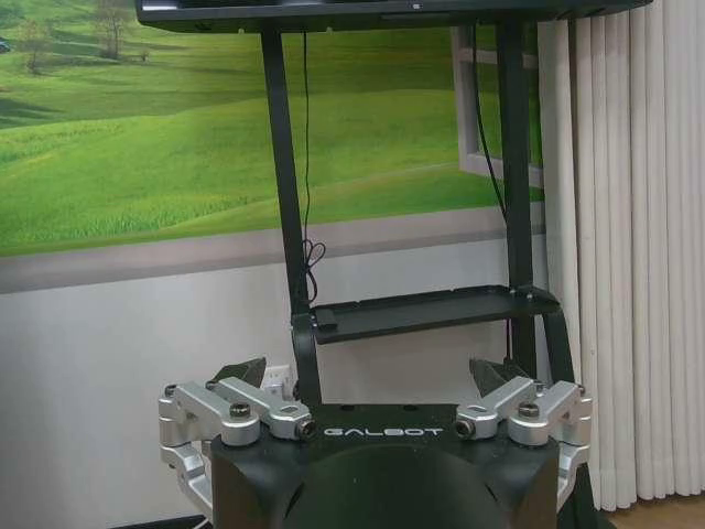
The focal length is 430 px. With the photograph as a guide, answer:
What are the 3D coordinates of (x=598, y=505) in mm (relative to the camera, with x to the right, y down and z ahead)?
(604, 571, 1023)

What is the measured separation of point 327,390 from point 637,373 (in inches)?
29.28

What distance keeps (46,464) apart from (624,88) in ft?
5.26

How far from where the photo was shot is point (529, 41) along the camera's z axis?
1023 millimetres

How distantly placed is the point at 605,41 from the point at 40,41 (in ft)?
4.00

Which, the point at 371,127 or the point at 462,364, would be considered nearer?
the point at 371,127

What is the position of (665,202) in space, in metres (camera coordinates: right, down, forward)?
(0.723, -0.148, 0.967)

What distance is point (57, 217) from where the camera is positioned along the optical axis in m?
0.97

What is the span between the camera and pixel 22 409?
3.346 feet

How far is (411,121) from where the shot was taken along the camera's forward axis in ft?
3.38

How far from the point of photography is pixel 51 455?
41.01 inches

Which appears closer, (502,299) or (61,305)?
(502,299)

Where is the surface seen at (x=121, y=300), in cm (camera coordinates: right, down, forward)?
(-53.2, 7.8, 101.2)

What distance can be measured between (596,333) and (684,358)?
0.23 m

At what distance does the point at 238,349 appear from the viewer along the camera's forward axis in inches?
41.55

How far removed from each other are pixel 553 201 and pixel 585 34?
35.5 centimetres

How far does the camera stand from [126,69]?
3.121 feet

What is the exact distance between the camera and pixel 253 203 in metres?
1.02

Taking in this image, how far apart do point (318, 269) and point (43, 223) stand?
2.088ft

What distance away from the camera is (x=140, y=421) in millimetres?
1053

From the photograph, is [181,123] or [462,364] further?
[462,364]
